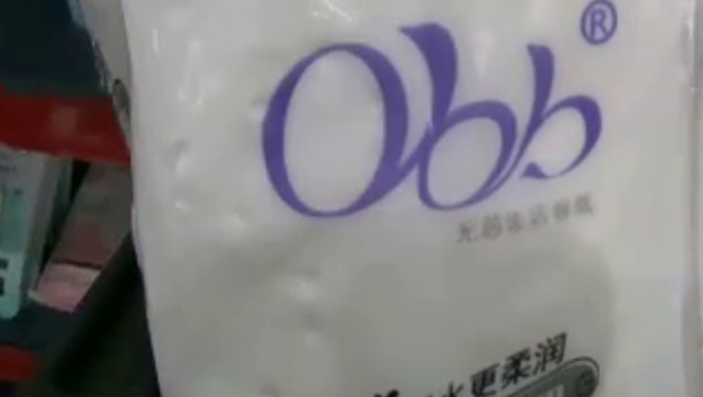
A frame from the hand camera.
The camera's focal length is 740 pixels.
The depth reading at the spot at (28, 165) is 0.787 meters.
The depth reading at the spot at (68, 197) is 0.850 meters.
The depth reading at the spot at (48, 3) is 0.502 meters.
